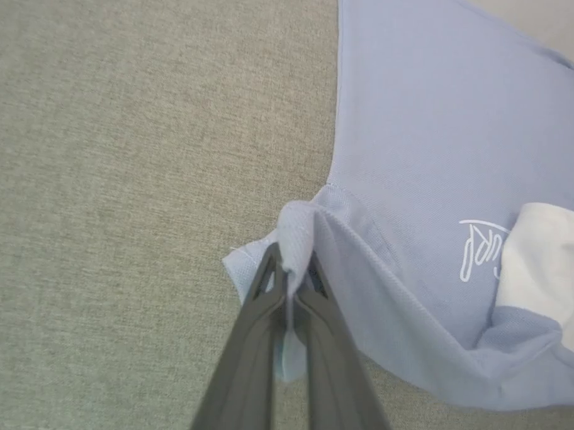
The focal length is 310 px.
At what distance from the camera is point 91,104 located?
0.149 meters

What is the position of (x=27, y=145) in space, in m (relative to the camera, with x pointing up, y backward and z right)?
(0.031, -0.137, -0.115)

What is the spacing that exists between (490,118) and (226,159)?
0.198 m

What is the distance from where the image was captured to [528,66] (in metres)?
0.258

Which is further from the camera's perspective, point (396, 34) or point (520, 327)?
point (396, 34)

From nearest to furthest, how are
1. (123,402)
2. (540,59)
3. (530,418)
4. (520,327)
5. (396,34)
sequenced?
(123,402) < (520,327) < (530,418) < (396,34) < (540,59)

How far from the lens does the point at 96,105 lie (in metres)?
0.150

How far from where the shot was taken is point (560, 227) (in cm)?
17.2

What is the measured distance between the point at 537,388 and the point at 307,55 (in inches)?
9.38

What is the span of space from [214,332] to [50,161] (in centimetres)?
10.5

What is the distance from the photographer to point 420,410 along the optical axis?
165 millimetres

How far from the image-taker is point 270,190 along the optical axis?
0.160m

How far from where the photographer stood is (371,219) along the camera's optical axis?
0.538ft

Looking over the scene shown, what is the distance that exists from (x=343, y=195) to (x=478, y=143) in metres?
0.121

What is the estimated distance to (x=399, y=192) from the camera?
17.9cm

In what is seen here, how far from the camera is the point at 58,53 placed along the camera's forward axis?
153 mm

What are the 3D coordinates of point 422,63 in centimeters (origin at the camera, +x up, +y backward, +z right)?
(11.1, -21.8, 9.8)

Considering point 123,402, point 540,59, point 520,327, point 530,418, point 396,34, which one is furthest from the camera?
point 540,59

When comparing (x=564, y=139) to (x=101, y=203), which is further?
(x=564, y=139)

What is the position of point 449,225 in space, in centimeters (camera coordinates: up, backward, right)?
(-0.6, -18.1, 9.6)

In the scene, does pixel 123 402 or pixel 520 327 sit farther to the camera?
pixel 520 327

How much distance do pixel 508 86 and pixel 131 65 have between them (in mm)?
275
